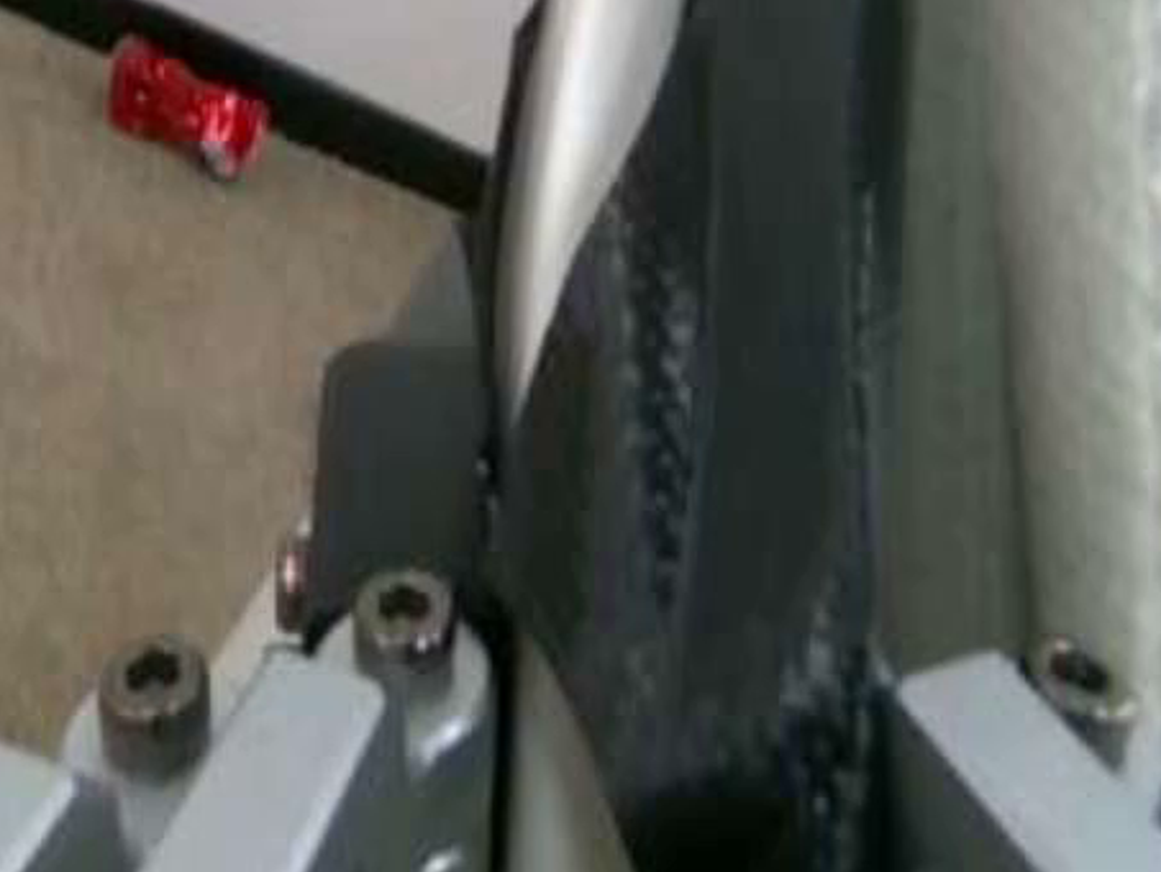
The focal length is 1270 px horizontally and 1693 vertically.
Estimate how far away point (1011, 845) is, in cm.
7.3
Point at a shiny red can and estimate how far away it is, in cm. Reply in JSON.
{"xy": [190, 106], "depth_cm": 106.4}
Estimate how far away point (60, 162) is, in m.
1.01
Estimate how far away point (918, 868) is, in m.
0.08
